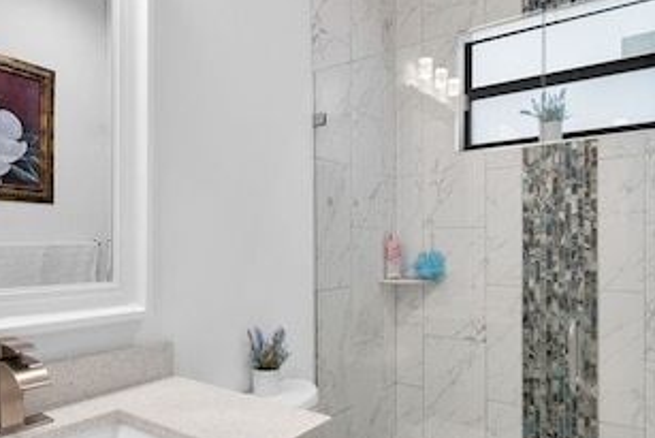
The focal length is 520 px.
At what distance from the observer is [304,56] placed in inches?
80.6

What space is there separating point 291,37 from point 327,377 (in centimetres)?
132

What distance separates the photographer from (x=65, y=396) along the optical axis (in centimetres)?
116

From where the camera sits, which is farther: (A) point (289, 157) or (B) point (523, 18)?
(B) point (523, 18)

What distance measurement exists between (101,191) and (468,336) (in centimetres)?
178

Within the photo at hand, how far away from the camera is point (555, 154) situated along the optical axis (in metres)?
2.30

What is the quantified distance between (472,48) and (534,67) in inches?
11.5

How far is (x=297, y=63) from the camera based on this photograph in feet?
6.60

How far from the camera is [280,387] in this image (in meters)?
1.70

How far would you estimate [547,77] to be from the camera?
2404 mm

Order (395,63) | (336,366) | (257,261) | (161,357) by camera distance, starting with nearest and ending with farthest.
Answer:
1. (161,357)
2. (257,261)
3. (336,366)
4. (395,63)

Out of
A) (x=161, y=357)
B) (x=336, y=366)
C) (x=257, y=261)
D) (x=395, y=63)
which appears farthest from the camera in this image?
(x=395, y=63)

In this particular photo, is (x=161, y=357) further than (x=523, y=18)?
No

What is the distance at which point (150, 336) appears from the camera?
4.56ft

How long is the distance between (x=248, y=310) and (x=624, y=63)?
1811 mm

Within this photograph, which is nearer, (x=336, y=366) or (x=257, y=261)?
(x=257, y=261)

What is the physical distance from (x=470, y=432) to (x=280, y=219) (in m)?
1.38

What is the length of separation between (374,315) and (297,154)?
845mm

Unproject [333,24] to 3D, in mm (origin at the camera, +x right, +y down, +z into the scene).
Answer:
(12, -807, 2245)

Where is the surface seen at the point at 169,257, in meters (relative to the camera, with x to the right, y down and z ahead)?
(-0.46, 0.11, 1.46)

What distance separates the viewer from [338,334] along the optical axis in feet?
7.07

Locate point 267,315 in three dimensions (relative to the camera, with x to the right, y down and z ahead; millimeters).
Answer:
(-219, 341, 1816)

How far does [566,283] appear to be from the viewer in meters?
2.26
